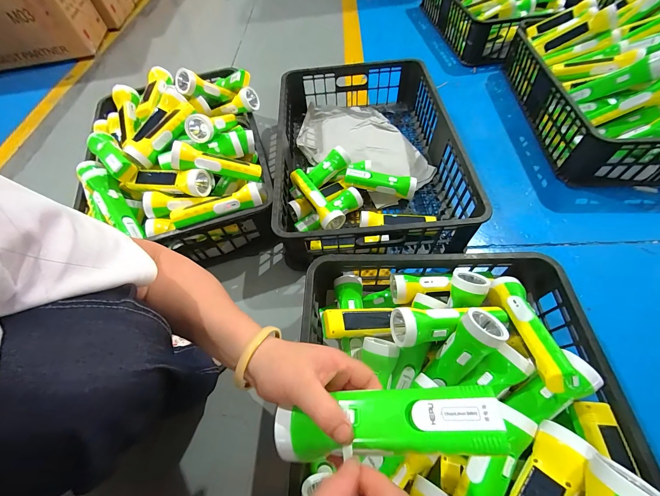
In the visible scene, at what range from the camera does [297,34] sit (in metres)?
1.226

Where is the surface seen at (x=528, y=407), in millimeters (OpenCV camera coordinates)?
(252, 202, 353)

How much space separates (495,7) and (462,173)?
32.93 inches

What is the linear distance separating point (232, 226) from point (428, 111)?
1.917 ft

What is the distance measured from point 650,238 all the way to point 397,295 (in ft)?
1.949

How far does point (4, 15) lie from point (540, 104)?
1.840 metres

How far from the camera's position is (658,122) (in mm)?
577

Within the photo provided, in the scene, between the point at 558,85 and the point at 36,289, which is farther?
the point at 558,85

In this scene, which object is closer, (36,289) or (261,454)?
(36,289)

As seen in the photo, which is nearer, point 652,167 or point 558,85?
point 652,167

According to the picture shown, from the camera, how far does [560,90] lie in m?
0.692

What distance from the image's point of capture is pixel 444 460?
360 mm

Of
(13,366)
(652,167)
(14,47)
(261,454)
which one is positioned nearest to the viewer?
(13,366)

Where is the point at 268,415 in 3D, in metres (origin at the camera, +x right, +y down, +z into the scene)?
(-0.106, 0.286, 0.476)

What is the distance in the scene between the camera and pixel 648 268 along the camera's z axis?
588 mm

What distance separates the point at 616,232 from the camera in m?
0.613

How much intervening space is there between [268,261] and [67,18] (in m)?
1.317

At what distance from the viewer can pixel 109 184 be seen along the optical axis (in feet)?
1.806

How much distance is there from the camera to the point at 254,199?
528 mm

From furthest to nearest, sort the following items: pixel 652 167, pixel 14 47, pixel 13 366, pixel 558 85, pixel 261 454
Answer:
pixel 14 47
pixel 558 85
pixel 652 167
pixel 261 454
pixel 13 366

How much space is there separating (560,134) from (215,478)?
103.4cm

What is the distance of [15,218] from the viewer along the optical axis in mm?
169

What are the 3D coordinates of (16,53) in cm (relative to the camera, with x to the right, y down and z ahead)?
(-122.9, -75.9, 108.8)
